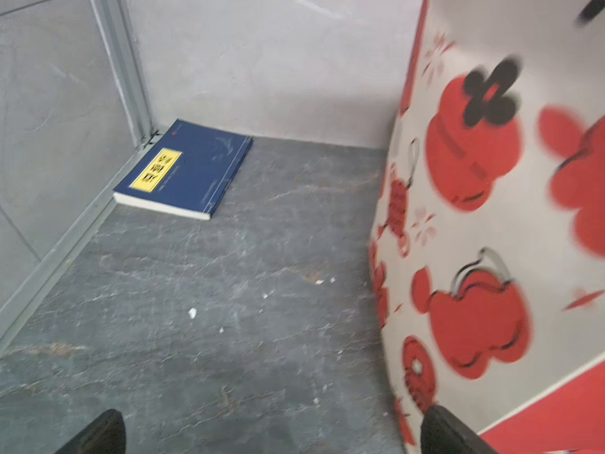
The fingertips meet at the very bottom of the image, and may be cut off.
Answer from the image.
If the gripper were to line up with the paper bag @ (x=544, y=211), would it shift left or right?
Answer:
right
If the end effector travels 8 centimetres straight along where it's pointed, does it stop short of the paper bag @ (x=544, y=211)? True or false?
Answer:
false
